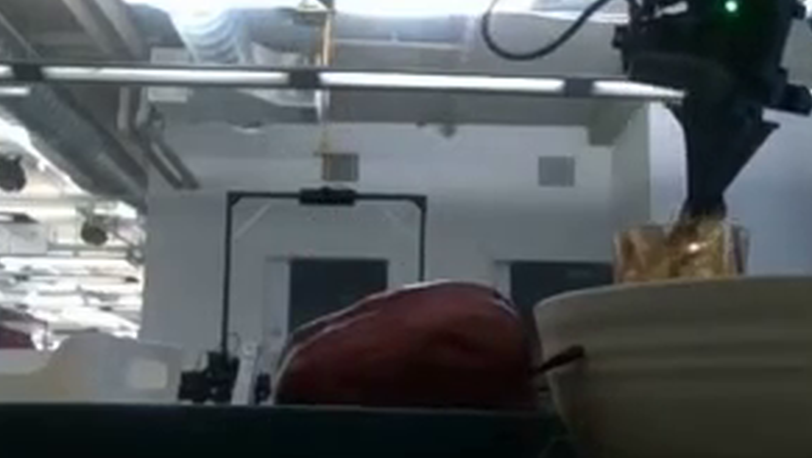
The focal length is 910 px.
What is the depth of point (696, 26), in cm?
60.8
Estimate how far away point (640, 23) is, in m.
0.616
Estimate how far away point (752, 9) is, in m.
0.582
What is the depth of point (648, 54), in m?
0.562
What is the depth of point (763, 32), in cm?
58.5
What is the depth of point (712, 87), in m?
0.540
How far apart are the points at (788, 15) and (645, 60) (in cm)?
10.9
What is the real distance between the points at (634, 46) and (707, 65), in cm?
9.1
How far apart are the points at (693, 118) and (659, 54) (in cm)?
7.7
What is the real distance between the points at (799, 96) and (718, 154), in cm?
8.7
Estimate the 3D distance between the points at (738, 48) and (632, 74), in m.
0.080
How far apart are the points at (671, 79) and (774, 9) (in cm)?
9.0
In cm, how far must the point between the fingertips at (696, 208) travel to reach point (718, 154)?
4.5
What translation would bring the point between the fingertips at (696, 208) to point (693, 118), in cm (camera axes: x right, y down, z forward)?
-1.1, -5.7, -2.8
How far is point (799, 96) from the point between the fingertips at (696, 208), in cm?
10.7
